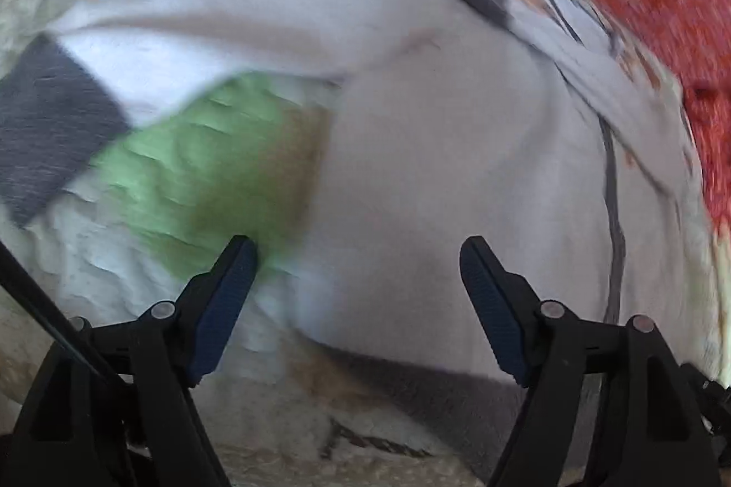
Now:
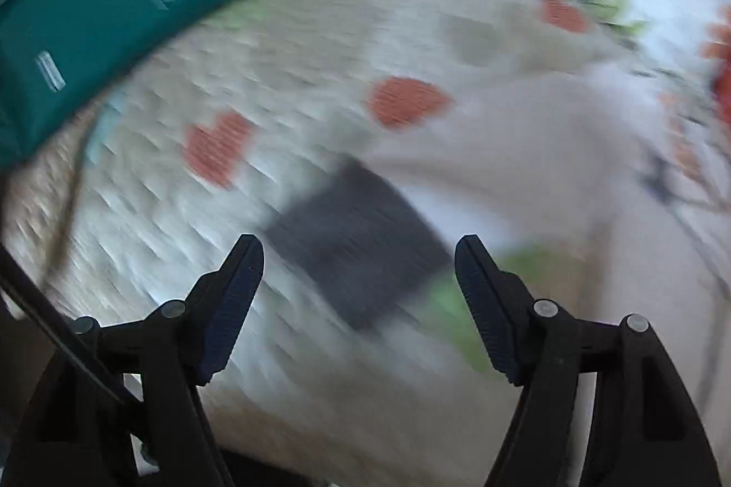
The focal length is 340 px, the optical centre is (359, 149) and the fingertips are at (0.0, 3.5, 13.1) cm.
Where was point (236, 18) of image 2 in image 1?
out of view
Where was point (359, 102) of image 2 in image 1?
out of view
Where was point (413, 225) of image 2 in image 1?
[82, 86]
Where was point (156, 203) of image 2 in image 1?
out of view
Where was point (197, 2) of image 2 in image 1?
out of view
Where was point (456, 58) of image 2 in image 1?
out of view
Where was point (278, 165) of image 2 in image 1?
out of view
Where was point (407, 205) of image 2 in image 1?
[79, 64]
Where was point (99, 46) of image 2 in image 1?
out of view
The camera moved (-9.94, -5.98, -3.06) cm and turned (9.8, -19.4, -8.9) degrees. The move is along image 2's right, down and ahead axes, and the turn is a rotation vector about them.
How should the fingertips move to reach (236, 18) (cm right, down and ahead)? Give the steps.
Same point in image 1: out of view, so can't triangulate
Depth ~ 23.2 cm
Right of the camera ~ -9.3 cm
Down from the camera ~ -9.9 cm
Offset = (right, down, depth) - fingertips = (-9.3, -9.9, 23.2) - (0.0, 3.5, 13.1) = (-9.3, -13.4, 10.1) cm
Would closing now pinch that exact spot? no
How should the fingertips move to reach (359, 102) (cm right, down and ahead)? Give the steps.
Same point in image 1: out of view, so can't triangulate
Depth ~ 21.7 cm
Right of the camera = (x - centre x) * depth / focal length = (359 - 359) * 21.7 / 340 = 0.0 cm
Down from the camera = (y - centre y) * depth / focal length = (102 - 149) * 21.7 / 340 = -3.0 cm
Offset = (right, down, depth) - fingertips = (0.0, -3.0, 21.7) - (0.0, 3.5, 13.1) = (0.0, -6.5, 8.6) cm
Would closing now pinch that exact spot? no
